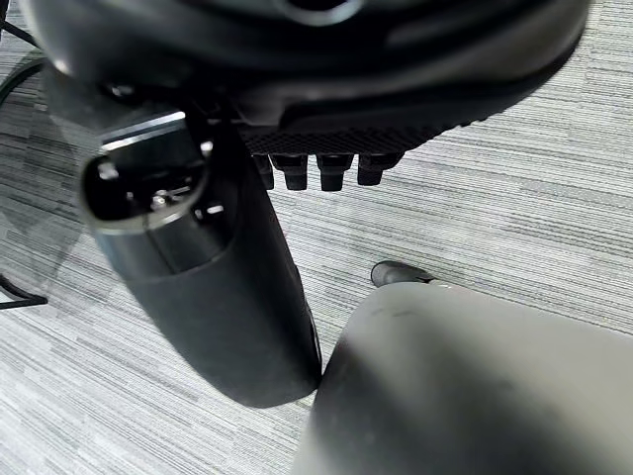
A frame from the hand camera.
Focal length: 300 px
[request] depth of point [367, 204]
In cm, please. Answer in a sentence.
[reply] Point [367, 204] is at a depth of 60.3 centimetres.
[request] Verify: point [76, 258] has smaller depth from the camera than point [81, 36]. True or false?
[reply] False.
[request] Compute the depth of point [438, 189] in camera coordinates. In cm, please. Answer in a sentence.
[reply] From where the picture was taken, point [438, 189] is about 56.7 centimetres away.
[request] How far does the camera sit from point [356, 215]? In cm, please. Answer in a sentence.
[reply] Point [356, 215] has a depth from the camera of 60.9 centimetres.
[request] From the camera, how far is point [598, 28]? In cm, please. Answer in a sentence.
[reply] The depth of point [598, 28] is 50.4 centimetres.
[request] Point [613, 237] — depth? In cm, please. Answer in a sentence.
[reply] Point [613, 237] sits 49.3 centimetres from the camera.
